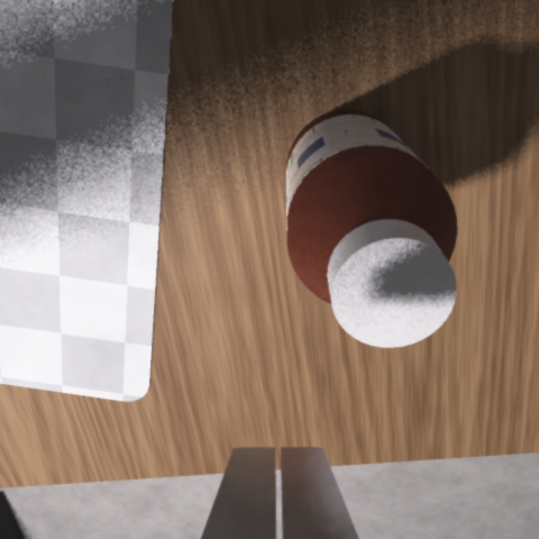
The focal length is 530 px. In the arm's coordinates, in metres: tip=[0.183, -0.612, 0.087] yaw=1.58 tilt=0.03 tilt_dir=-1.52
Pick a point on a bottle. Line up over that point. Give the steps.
Bottle: pixel (370, 229)
Going straight down, the gripper lands at: (282, 191)
Error right in the picture ~ 0.022 m
Error up in the picture ~ 0.024 m, after correcting for the viewing angle (in raw pixels, the point is below the landing spot)
Picture right, in the arm's axes = (cos(yaw), sin(yaw)) = (cos(1.58), sin(1.58)) = (-0.009, 1.000)
Picture up, in the arm's axes = (-sin(yaw), cos(yaw)) = (-1.000, -0.009)
Move = error right * picture right + error up * picture up = 0.022 * (-0.009, 1.000) + 0.024 * (-1.000, -0.009) = (-0.024, 0.022) m
New position = tip + move = (0.183, -0.612) + (-0.024, 0.022) = (0.159, -0.590) m
Length of the move = sqrt((-0.024)**2 + 0.022**2) = 0.033 m
Lined up before moving (within 0.02 m)? 0.033 >= 0.02, so no
